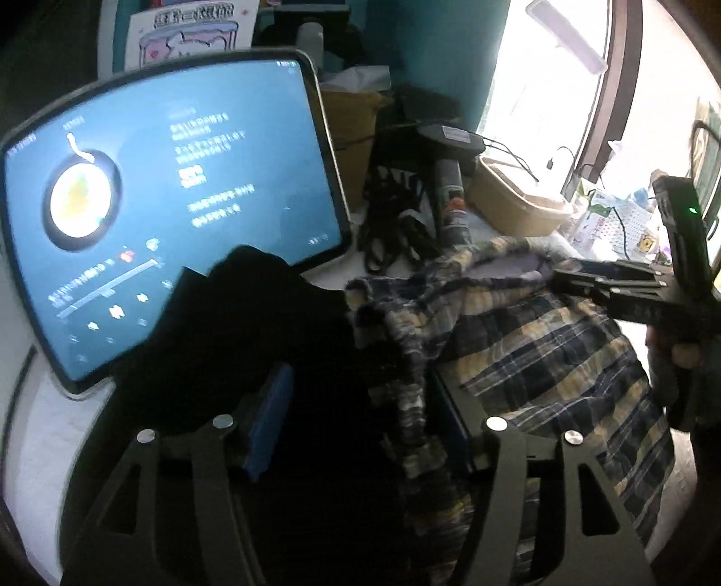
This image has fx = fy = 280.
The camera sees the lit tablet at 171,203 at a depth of 5 in.
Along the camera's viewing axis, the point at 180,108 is 4 in out.
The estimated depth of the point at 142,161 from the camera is 4 in.
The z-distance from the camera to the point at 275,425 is 3 in.
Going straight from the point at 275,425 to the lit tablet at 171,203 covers 5 in.
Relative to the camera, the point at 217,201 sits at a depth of 6 in.
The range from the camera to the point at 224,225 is 6 in.
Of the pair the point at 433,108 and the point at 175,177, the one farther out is the point at 433,108.
